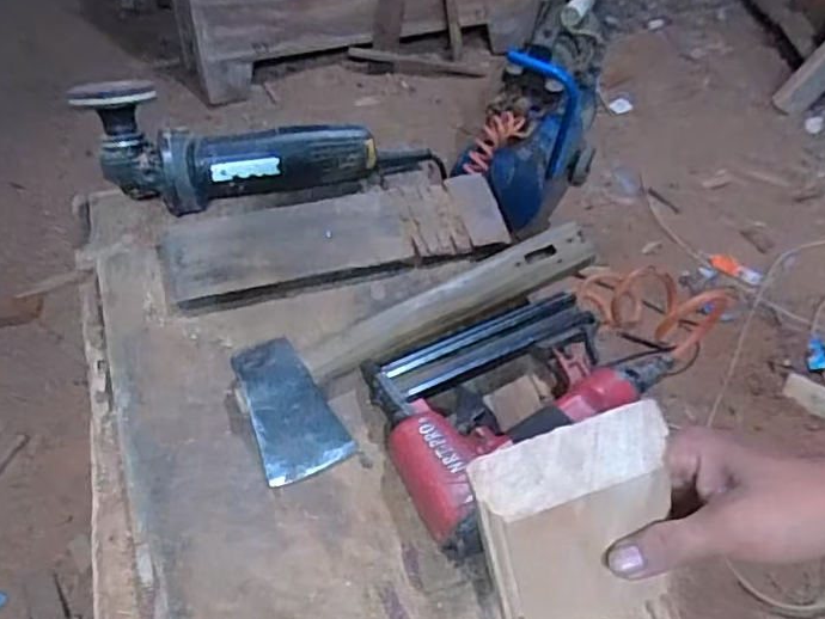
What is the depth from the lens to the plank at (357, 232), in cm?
63.3
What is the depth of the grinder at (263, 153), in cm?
65.5
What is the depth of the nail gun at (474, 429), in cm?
52.9
